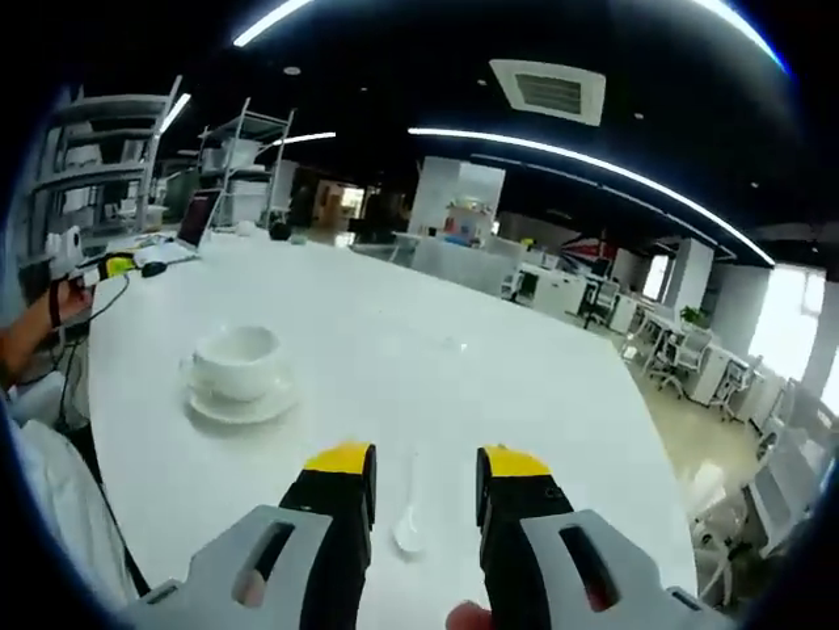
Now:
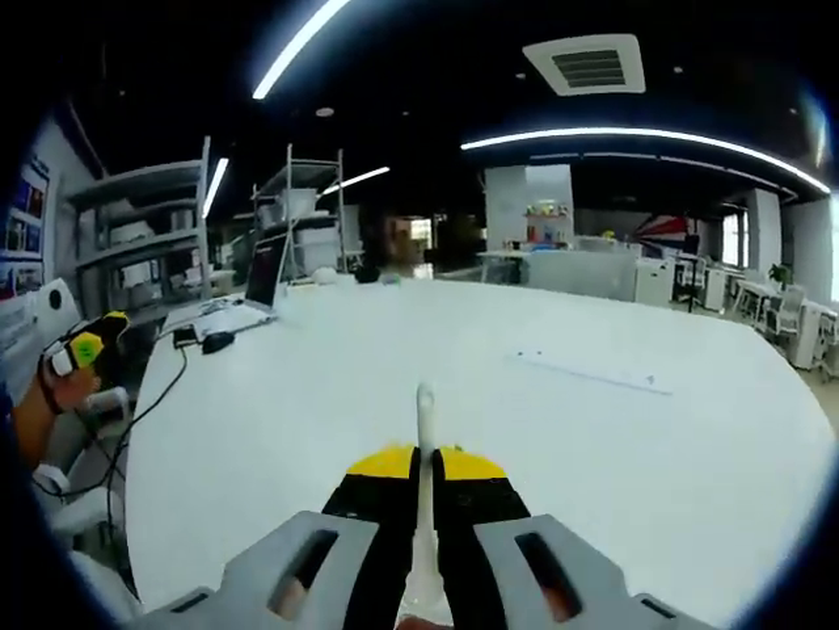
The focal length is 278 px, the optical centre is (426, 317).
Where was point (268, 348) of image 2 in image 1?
[190, 278]
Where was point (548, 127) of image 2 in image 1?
[497, 133]
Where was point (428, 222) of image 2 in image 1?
[360, 192]
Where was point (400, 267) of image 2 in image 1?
[322, 231]
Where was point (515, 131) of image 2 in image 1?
[464, 129]
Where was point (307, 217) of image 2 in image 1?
[244, 169]
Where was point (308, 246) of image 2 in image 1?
[238, 196]
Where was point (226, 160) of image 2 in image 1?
[187, 96]
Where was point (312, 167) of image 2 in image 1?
[262, 122]
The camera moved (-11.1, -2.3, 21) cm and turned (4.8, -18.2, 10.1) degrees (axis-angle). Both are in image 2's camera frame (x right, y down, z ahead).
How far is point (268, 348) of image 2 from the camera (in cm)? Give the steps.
Match in image 1: (190, 278)
Lens distortion: too large to triangulate
Depth: about 52.8 cm
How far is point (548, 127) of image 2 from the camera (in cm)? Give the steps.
Match in image 1: (497, 133)
Lens distortion: too large to triangulate
Depth: about 287.0 cm
